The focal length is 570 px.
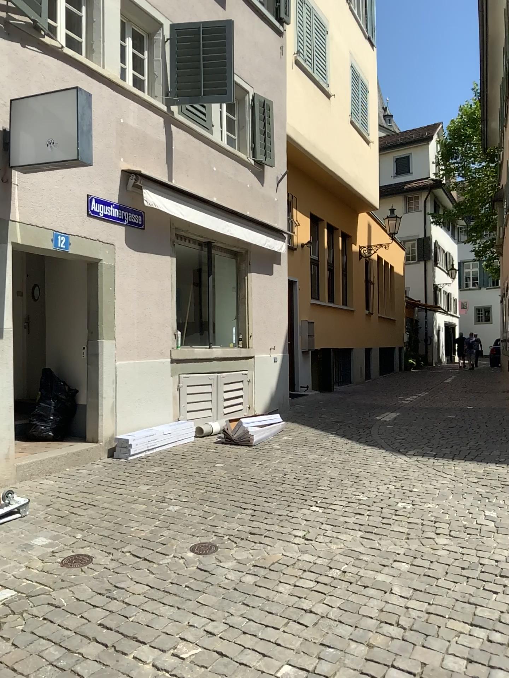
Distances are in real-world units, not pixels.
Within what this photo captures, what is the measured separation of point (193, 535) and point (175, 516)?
1.32 ft

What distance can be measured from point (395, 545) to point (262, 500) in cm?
118

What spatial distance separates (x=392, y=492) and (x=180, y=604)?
244 centimetres

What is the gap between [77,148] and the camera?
4.60m

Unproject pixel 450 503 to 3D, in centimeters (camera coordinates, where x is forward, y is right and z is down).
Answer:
(455, 157, 134)

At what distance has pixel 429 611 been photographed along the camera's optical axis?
9.32 feet

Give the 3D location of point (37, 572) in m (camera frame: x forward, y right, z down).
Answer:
(3.17, -1.23, 1.32)

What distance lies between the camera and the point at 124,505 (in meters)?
4.40

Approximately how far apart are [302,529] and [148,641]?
1.59 m

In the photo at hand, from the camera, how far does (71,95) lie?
4.62 meters

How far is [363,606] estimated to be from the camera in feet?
9.45

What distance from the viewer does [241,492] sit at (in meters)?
4.69

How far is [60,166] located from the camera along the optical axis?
4602 millimetres

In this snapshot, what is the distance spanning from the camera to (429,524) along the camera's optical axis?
161 inches

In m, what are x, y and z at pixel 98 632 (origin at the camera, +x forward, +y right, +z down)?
(2.57, -0.72, 1.35)

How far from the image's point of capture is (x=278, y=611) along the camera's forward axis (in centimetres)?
281
